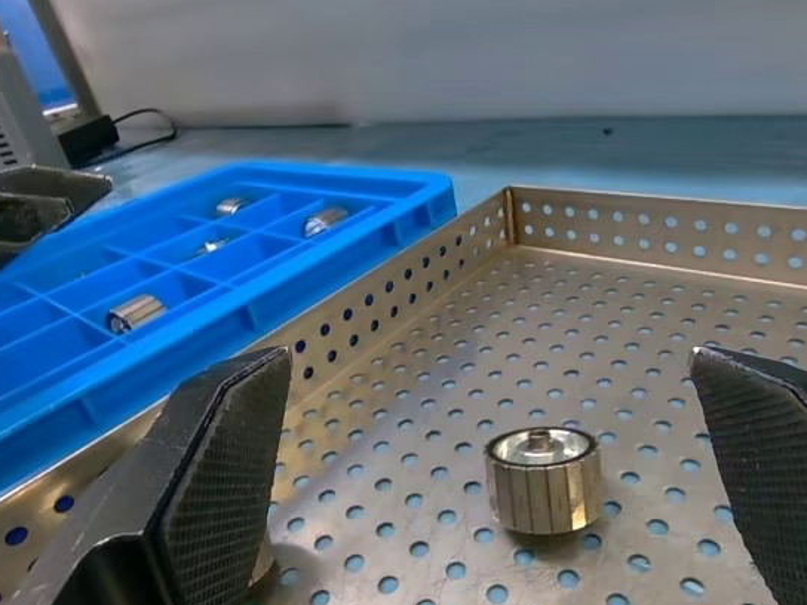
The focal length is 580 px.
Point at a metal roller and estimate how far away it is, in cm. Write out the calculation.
Pixel: (543, 472)
Endpoints: (488, 482), (599, 478)
Span in the image = √((599 - 488)² + (482 - 478)²) = 111 px
Physical span ≈ 3.3 cm
Distance = focal length · physical span / span in the image = 580 · 3.3 / 111 = 17.2 cm
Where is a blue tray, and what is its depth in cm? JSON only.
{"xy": [89, 386], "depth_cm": 20.2}
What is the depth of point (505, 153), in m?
0.578
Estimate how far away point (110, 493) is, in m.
0.060
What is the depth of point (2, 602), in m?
0.183
